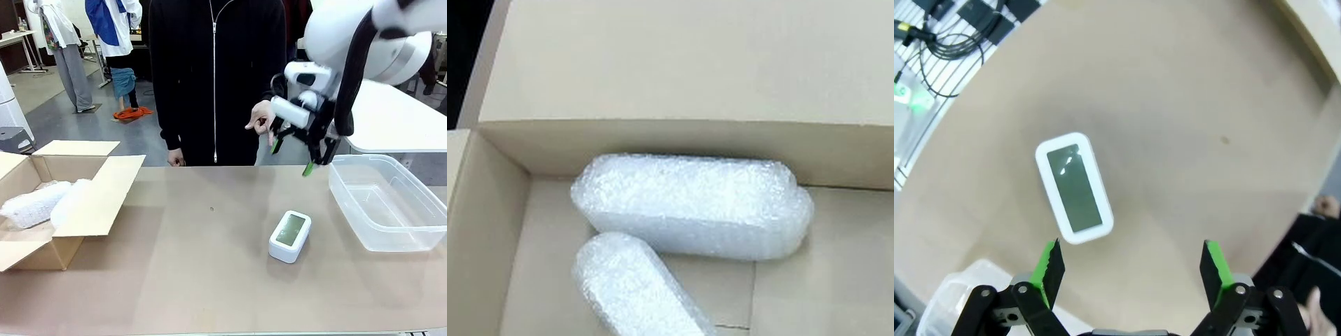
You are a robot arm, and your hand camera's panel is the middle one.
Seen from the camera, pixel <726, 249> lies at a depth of 42 centimeters.
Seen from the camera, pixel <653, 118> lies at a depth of 40 centimeters.
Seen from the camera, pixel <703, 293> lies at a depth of 45 centimeters.
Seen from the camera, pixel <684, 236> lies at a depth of 42 centimeters.
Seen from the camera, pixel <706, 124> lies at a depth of 40 centimeters.
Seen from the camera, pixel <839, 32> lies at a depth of 40 centimeters.
